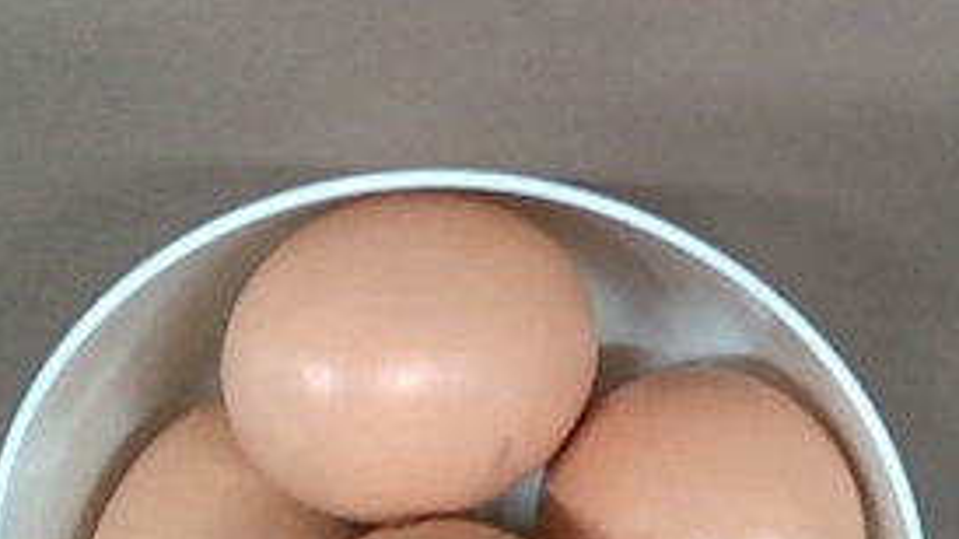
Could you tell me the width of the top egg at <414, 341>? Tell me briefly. Approximately 4.5cm.
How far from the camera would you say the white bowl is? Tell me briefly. 18.3cm.
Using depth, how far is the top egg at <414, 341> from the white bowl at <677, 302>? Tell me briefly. About 4.3cm, straight-line.
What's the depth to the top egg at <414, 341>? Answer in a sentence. That's 15.5cm.
